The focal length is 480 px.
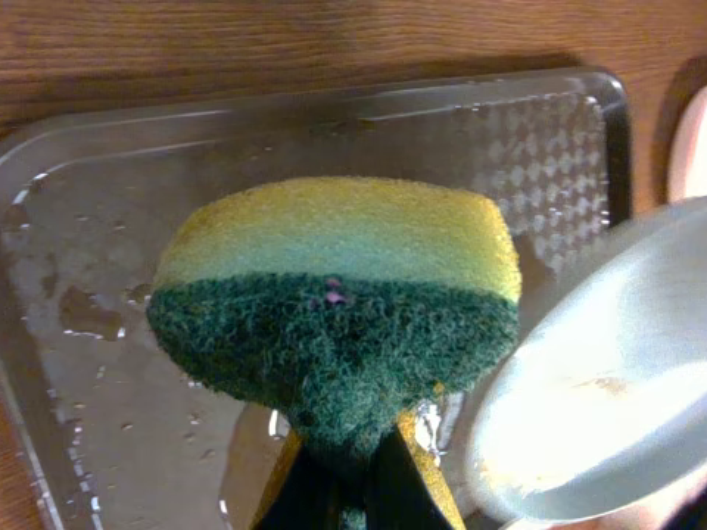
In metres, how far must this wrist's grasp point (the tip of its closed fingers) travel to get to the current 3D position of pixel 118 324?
0.14

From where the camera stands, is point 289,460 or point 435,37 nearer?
point 289,460

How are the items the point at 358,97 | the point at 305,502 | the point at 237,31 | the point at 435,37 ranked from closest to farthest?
the point at 305,502 < the point at 237,31 < the point at 358,97 < the point at 435,37

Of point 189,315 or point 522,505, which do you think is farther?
point 522,505

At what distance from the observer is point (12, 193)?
0.17 metres

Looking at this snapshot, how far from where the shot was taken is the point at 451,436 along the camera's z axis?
0.31m

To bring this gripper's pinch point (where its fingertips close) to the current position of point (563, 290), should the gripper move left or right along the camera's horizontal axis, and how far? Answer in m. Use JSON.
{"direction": "right", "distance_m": 0.081}

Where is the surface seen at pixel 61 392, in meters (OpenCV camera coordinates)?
(-0.116, 0.051, 0.189)

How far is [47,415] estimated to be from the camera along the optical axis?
0.19m

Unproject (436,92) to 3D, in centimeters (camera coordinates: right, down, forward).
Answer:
(4.7, -9.7, 26.8)

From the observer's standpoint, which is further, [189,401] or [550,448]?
[550,448]

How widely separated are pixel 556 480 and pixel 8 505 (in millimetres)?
256

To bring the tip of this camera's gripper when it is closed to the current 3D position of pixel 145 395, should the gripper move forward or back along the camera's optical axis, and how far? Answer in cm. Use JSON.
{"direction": "forward", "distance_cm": 11.2}

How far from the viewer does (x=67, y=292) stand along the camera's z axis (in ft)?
0.61

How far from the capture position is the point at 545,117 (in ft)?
1.06

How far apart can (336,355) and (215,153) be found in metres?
0.17

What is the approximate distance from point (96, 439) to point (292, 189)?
176 millimetres

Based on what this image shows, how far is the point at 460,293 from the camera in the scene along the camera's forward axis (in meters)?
0.07

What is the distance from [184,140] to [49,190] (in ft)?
0.18

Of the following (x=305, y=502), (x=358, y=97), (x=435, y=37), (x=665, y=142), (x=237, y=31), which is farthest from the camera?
(x=665, y=142)

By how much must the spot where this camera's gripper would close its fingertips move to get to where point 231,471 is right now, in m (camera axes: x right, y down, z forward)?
(-0.059, 0.067, 0.138)

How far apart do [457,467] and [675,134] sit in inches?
13.67

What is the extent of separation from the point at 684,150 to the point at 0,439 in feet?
1.67

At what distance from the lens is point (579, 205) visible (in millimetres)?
356

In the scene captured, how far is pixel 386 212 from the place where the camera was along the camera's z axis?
7.6 cm

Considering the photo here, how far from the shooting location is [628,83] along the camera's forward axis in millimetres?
371

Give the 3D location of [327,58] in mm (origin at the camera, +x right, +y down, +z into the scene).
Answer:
(-13, -101, 233)
